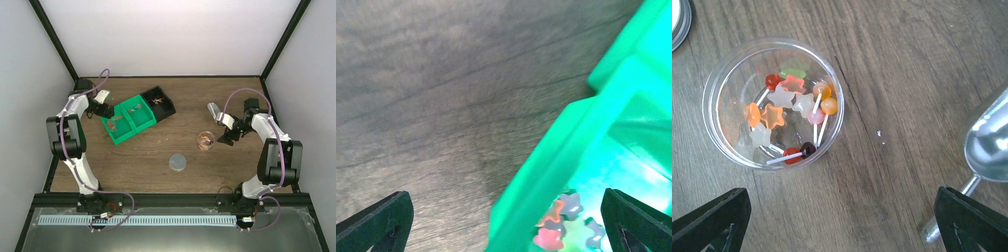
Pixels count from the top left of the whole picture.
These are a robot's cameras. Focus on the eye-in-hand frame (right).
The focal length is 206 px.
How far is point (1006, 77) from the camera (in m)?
0.191
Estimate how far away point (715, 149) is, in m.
0.177
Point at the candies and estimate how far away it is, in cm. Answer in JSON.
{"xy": [785, 105], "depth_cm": 17.2}
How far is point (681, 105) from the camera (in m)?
0.182
